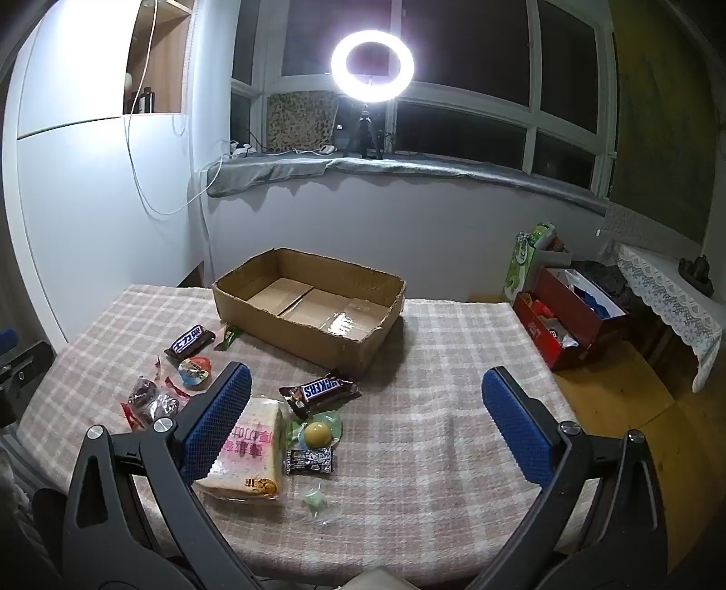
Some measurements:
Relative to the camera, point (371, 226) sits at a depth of 0.848m.
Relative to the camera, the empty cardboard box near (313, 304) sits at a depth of 0.455m.
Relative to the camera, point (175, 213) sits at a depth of 0.680m.
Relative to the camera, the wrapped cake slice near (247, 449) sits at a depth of 0.196m.
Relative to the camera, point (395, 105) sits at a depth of 1.282m.
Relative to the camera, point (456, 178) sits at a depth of 0.775m.
